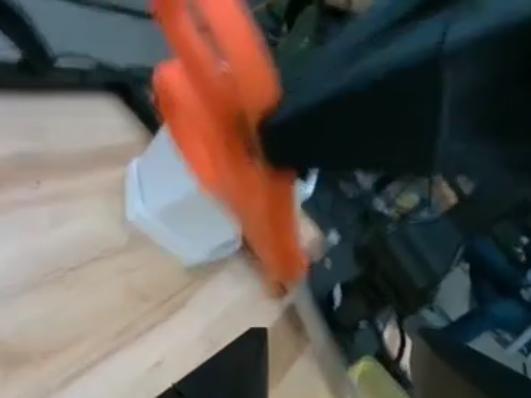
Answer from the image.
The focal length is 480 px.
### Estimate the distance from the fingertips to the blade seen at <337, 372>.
16.7 inches

